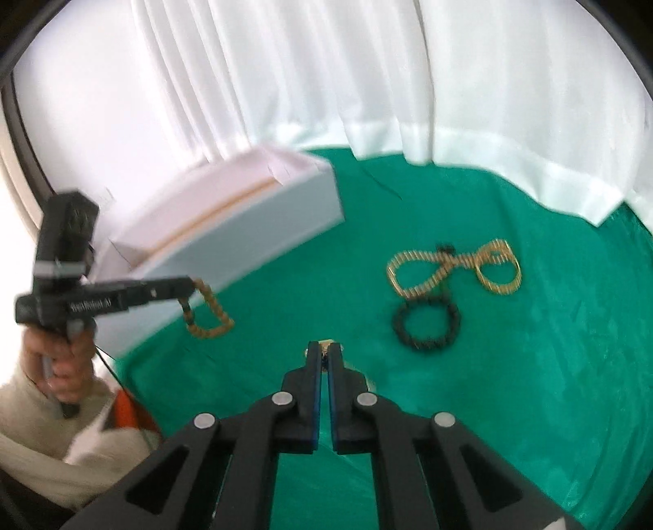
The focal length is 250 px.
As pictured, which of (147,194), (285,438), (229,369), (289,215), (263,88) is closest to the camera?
(285,438)

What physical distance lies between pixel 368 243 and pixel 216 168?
428 millimetres

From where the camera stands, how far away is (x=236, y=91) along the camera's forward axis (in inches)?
23.30

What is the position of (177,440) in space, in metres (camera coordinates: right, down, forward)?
(-0.044, 0.047, 0.054)

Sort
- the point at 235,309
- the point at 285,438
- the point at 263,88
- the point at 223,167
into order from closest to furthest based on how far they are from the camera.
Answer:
the point at 285,438
the point at 235,309
the point at 223,167
the point at 263,88

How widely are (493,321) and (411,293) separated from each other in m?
0.100

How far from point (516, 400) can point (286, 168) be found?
0.524m

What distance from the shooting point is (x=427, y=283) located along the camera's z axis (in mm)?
274

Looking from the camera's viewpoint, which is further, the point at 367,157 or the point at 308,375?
the point at 367,157

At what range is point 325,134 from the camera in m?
0.645

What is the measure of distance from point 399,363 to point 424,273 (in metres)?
0.120

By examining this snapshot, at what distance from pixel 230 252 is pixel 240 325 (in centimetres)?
11.7

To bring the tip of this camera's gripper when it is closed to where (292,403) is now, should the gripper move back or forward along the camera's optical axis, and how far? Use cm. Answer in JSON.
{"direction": "back", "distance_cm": 5.6}

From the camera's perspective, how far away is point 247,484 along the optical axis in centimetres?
4.3

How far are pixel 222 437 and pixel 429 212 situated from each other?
15.54 inches

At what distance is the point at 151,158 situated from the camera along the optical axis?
2.975ft

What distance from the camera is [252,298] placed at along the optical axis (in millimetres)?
321

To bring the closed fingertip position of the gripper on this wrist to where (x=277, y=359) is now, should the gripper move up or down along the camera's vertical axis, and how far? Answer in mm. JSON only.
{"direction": "down", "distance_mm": 46}

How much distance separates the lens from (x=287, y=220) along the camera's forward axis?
367mm

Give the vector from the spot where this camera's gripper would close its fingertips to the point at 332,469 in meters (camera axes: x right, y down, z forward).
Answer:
(0.005, 0.132, 0.050)

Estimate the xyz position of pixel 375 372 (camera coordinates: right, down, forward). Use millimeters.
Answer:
(47, 84, 222)

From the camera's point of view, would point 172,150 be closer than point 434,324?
No

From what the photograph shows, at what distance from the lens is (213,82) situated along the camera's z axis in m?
0.662

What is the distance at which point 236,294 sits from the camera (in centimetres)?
33.3

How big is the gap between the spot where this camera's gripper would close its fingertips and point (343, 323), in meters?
0.139

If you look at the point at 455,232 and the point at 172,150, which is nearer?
the point at 455,232

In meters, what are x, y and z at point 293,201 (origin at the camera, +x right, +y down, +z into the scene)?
(-0.046, -0.118, 0.351)
